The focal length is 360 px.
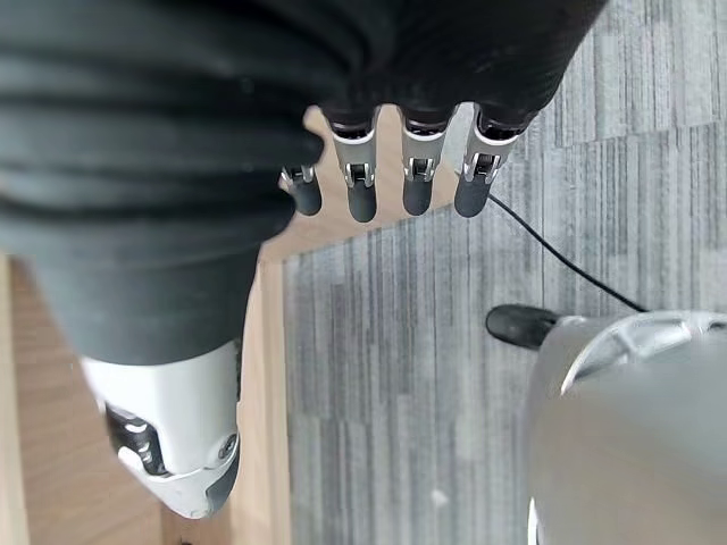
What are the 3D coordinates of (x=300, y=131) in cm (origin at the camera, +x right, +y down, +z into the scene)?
(-0.8, -2.8, 6.4)

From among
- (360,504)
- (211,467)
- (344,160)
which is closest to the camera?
(211,467)

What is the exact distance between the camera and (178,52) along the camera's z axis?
0.047m

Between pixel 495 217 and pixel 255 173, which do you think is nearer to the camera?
pixel 255 173

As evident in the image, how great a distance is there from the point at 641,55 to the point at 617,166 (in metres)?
0.163

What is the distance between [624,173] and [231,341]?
0.652 meters

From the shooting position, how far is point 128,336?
63 millimetres

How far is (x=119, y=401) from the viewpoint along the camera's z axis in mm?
69

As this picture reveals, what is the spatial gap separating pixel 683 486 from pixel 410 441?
0.556 metres

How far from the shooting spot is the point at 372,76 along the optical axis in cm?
6.7

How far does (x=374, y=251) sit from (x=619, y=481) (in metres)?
0.559

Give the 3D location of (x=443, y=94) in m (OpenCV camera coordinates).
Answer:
(0.021, -0.041, 0.077)

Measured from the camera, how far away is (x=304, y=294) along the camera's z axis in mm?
780

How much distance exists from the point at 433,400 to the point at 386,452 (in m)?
0.146

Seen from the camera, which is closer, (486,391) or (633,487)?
(633,487)

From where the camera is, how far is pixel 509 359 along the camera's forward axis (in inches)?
23.36

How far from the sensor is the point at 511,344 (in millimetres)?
591

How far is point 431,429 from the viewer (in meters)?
0.654

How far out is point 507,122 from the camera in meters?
0.105

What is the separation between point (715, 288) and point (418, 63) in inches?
25.34

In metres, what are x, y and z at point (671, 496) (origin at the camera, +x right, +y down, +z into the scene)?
(0.142, 0.091, 0.154)

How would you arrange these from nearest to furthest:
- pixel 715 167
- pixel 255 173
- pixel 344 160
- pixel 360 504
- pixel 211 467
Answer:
pixel 255 173 < pixel 211 467 < pixel 344 160 < pixel 715 167 < pixel 360 504

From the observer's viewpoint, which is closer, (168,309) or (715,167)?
(168,309)
